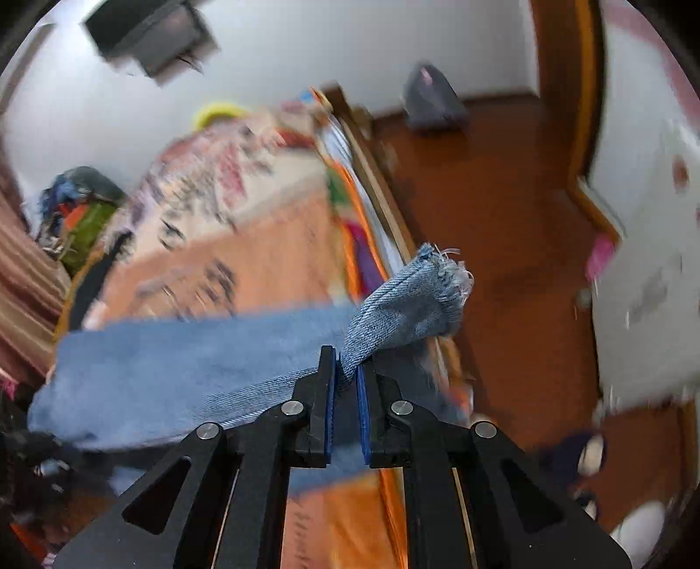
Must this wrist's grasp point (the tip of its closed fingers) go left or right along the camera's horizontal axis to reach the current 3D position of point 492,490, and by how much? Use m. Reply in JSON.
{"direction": "right", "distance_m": 0.034}

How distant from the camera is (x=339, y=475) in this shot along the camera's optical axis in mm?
144

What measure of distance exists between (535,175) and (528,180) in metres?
0.067

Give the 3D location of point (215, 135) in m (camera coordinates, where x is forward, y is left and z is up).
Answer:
(0.585, 0.341, 0.420)

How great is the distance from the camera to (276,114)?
49.2 cm

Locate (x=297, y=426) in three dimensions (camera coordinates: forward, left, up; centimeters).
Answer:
(7.0, 1.3, -3.9)

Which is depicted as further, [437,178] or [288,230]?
[437,178]

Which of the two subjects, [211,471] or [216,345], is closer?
[211,471]

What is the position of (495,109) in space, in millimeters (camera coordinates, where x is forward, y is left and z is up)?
(1207, -960, 1137)

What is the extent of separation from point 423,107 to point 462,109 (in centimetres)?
20.2

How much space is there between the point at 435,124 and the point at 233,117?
1097mm

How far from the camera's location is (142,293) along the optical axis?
1.075ft

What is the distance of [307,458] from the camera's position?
6.3 centimetres

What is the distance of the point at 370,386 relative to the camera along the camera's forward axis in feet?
0.293

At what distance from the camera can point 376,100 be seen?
128.7 centimetres

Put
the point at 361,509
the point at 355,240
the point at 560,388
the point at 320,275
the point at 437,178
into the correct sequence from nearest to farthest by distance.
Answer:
the point at 361,509
the point at 320,275
the point at 355,240
the point at 560,388
the point at 437,178

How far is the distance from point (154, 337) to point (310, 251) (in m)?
0.181

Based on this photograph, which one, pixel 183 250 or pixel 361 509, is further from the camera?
pixel 183 250

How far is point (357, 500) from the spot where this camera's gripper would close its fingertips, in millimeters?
97

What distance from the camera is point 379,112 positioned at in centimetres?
135.7

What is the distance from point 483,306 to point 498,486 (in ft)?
2.493

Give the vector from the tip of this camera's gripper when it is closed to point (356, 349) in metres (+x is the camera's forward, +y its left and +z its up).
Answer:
(-0.023, -0.005, 0.013)

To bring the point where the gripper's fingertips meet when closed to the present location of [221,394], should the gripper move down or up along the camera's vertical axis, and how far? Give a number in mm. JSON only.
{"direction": "down", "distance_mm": 33}

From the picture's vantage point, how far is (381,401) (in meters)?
0.083

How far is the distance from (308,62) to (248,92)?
1.196 ft

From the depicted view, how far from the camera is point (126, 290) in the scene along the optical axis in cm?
34.3

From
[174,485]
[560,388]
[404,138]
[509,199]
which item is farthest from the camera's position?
[404,138]
